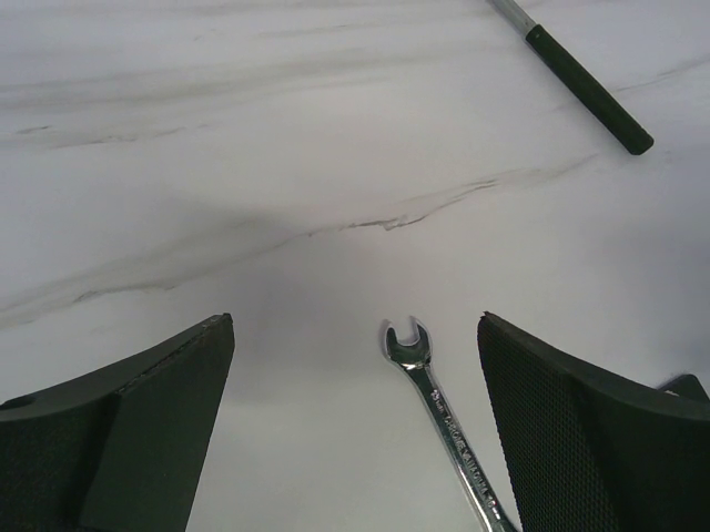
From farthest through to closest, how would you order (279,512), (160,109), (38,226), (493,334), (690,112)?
(690,112) > (160,109) > (38,226) > (279,512) > (493,334)

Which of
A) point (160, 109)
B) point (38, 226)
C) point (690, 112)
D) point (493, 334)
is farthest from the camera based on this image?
point (690, 112)

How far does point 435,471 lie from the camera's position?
0.231 m

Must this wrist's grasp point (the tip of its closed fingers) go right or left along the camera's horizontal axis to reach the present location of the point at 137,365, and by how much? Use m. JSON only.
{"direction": "left", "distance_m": 0.043}

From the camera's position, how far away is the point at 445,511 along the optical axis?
22.5 centimetres

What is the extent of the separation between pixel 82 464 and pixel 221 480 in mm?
156

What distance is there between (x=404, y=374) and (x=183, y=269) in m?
0.136

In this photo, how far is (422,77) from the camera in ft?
1.065

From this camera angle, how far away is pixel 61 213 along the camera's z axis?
0.234 metres

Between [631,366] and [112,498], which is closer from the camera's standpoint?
[112,498]

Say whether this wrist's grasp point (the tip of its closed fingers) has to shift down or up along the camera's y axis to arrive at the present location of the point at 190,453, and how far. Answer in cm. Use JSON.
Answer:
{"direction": "down", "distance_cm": 3.2}

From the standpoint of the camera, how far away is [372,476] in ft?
0.734

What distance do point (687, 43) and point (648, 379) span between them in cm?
34.1

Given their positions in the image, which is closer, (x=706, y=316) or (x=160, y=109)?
(x=160, y=109)

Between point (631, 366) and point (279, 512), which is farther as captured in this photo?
point (631, 366)

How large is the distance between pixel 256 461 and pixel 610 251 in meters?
0.273

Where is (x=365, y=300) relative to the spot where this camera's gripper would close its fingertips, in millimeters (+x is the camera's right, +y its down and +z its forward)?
(12, 1, 106)

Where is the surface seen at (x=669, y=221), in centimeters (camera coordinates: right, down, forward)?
(24.3, -3.6, 33.2)

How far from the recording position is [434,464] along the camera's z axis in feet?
0.762

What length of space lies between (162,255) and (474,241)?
7.51 inches

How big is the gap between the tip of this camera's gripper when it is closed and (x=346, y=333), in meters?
0.099

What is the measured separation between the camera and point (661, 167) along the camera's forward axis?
349 mm

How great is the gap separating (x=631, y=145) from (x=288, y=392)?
1.057ft

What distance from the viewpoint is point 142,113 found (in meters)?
0.265

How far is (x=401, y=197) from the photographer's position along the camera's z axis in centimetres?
28.5

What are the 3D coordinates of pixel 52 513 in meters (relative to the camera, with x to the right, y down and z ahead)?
(-0.048, 0.039, 0.068)

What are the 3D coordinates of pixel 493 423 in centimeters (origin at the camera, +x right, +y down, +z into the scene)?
(7.9, 8.9, 24.8)
